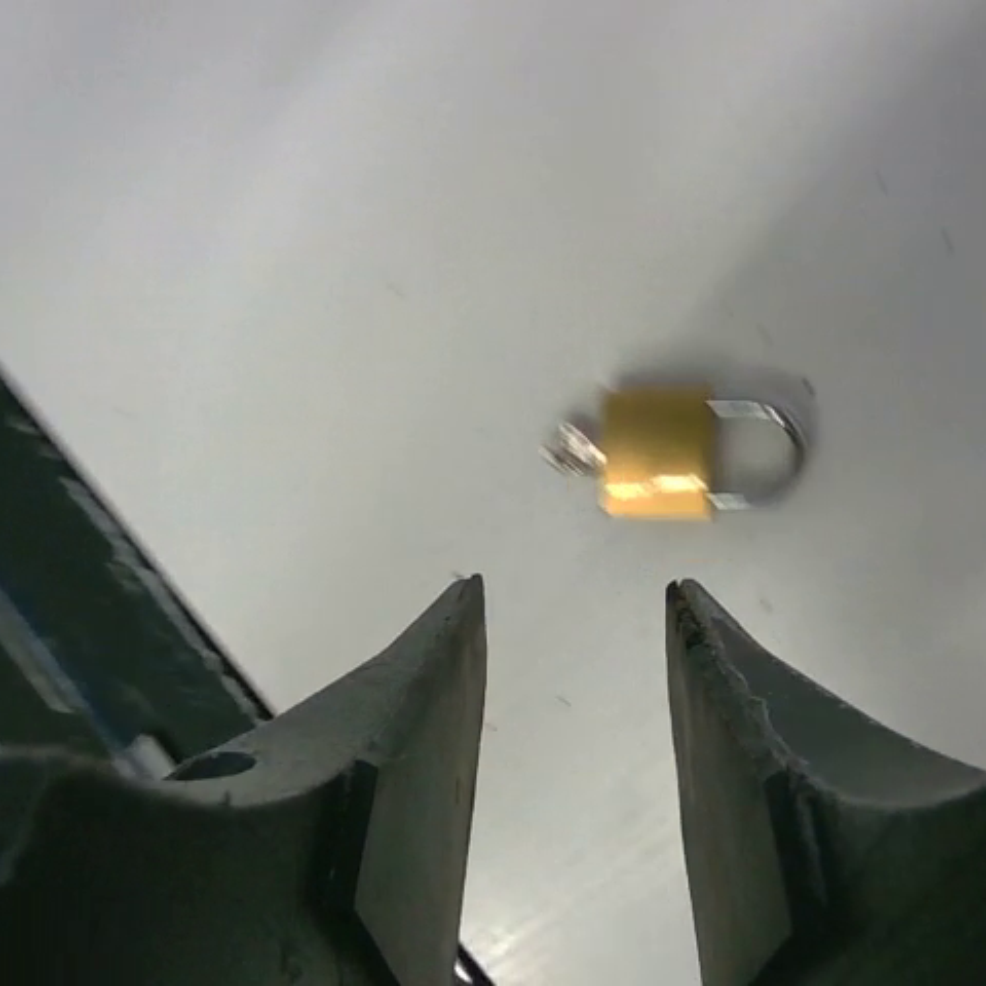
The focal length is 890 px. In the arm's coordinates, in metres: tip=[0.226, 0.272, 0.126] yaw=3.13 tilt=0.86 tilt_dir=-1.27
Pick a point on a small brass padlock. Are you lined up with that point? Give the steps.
Small brass padlock: pixel (650, 452)
Spot straight below the gripper: (709, 522)
Error right in the image ≈ -0.014 m
Error up in the image ≈ 0.021 m
Image right, in the arm's axes = (cos(yaw), sin(yaw)) = (cos(3.13), sin(3.13)) = (-1.000, 0.012)
Image up, in the arm's axes = (-sin(yaw), cos(yaw)) = (-0.012, -1.000)
Move = error right · image right + error up · image up = -0.014 · (-1.000, 0.012) + 0.021 · (-0.012, -1.000) = (0.014, -0.021) m
New position = tip + move = (0.226, 0.272) + (0.014, -0.021) = (0.240, 0.251) m
Length of the move = √(0.014² + (-0.021)²) = 0.025 m
Lined up (within 0.02 m)? 0.025 ≥ 0.02, so no
